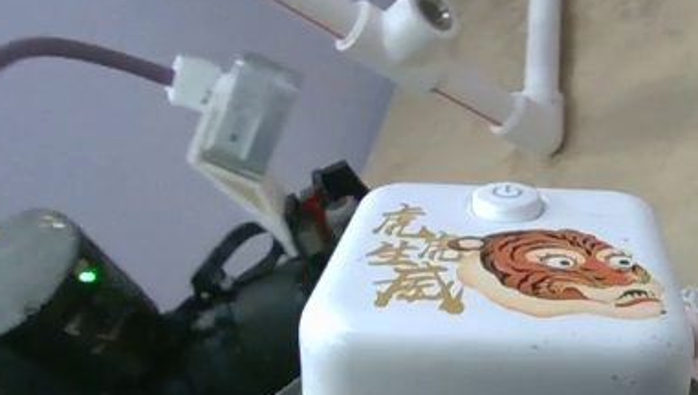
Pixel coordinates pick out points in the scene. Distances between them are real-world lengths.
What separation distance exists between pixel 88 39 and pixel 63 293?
546 mm

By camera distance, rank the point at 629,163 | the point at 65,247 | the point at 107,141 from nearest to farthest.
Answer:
the point at 65,247 < the point at 629,163 < the point at 107,141

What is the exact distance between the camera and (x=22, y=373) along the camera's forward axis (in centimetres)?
28.2

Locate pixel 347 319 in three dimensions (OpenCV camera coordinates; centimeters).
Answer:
(0.0, 1.7, 11.0)

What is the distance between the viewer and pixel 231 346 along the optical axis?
1.031 feet

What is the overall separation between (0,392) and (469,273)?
227 millimetres

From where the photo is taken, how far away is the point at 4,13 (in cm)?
75.1

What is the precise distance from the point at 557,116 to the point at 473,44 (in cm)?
21.2

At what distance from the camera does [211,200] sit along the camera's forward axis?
819mm

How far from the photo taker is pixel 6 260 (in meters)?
0.289

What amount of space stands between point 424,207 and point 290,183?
2.324 ft

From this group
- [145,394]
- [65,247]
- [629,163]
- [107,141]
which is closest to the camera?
[65,247]

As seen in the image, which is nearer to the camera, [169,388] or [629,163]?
[169,388]

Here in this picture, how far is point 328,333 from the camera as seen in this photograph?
110 mm

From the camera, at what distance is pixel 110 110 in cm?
78.3

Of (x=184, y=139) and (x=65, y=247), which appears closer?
(x=65, y=247)

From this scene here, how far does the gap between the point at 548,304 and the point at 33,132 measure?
2.355 ft

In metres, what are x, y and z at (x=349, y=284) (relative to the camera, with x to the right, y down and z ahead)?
(0.000, 0.013, 0.117)

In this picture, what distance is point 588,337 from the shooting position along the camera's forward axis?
0.335 feet

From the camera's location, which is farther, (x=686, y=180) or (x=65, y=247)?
(x=686, y=180)

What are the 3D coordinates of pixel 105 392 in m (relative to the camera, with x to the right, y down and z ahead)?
(-0.084, 0.069, 0.298)

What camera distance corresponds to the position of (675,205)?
0.433 m

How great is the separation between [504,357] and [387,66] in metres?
0.398
